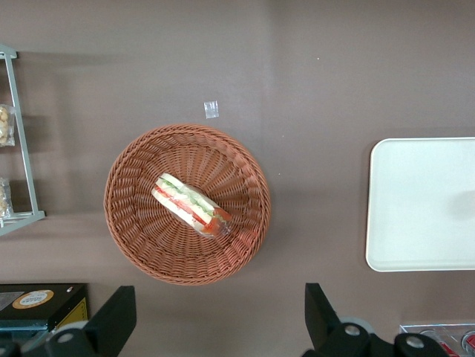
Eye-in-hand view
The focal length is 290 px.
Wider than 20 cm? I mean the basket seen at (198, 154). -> yes
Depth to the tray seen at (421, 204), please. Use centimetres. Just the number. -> 56.2
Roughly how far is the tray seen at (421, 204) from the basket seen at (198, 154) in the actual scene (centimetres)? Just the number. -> 44.5
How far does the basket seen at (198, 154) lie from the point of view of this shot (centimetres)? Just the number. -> 54.0
